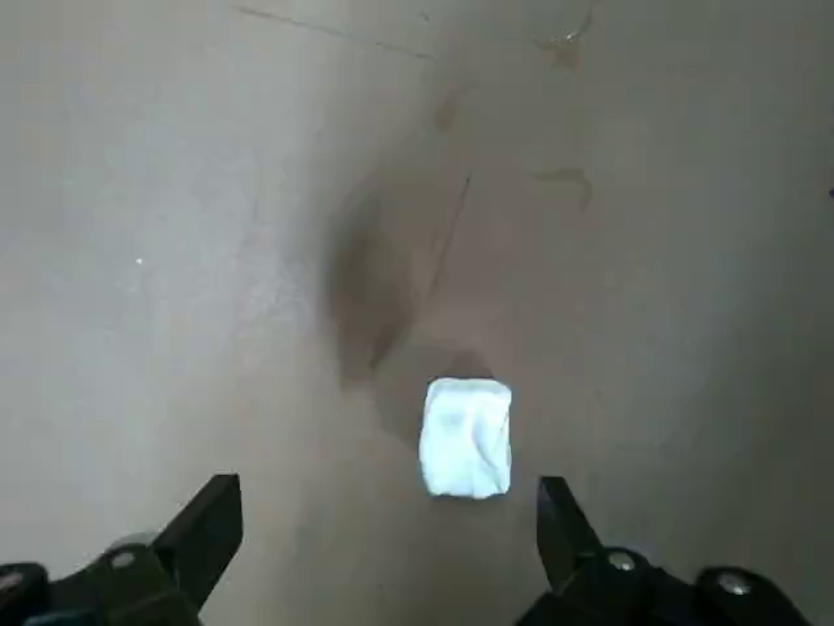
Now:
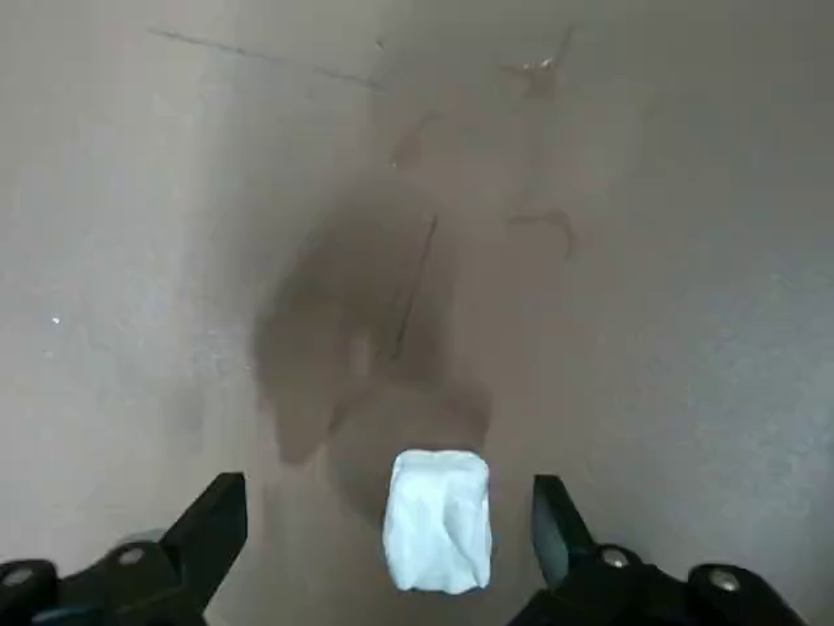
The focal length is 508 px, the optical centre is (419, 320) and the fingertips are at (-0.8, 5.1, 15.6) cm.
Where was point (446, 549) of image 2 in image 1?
[473, 460]
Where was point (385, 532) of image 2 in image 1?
[421, 443]
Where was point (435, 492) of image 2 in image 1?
[466, 410]
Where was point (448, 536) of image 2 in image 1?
[476, 449]
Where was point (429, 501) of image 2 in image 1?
[460, 419]
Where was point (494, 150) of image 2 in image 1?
[522, 115]
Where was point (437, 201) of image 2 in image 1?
[471, 159]
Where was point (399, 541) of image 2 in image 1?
[433, 452]
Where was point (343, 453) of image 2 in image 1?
[386, 380]
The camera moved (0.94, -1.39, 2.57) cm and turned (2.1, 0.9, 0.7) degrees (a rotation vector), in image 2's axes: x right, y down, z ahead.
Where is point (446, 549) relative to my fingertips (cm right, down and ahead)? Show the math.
In image 1: (473, 460)
Lens distortion: small
With the camera's turn undone = (473, 460) rotated by (-2.1, -0.9, -0.7) degrees = (467, 479)
Parallax in y = 479 - 549 = -70 px
Pixels from centre = 479 - 320 = 159 px
Depth = (focal length * move down - pixels from centre * move ahead) / parallax = (508 * (-1.39) - 159 * 2.57) / (-70) = (-706.12 - 408.63) / (-70) = -1114.75 / (-70) = 15.9 cm
Right of the camera = (x - centre x) * depth / focal length = (446 - 419) * 15.9 / 508 = 0.8 cm
Down from the camera = (y - centre y) * depth / focal length = (549 - 320) * 15.9 / 508 = 7.2 cm
From the fingertips = (right, down, depth) - fingertips = (0.8, 7.2, 15.9) - (-0.8, 5.1, 15.6) = (1.6, 2.1, 0.3) cm
Would the fingertips close on that exact spot? no
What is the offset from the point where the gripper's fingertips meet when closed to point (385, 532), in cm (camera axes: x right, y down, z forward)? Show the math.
In image 1: (421, 443)
Lens distortion: small
With the camera's turn undone = (421, 443) rotated by (-2.1, -0.9, -0.7) degrees = (415, 463)
Parallax in y = 463 - 532 = -69 px
Pixels from centre = 463 - 320 = 143 px
Depth = (focal length * move down - pixels from centre * move ahead) / parallax = (508 * (-1.39) - 143 * 2.57) / (-69) = (-706.12 - 367.51) / (-69) = -1073.63 / (-69) = 15.6 cm
Right of the camera = (x - centre x) * depth / focal length = (385 - 419) * 15.6 / 508 = -1.0 cm
Down from the camera = (y - centre y) * depth / focal length = (532 - 320) * 15.6 / 508 = 6.5 cm
From the fingertips = (right, down, depth) - fingertips = (-1.0, 6.5, 15.6) - (-0.8, 5.1, 15.6) = (-0.2, 1.4, 0.0) cm
Would the fingertips close on that exact spot? maybe
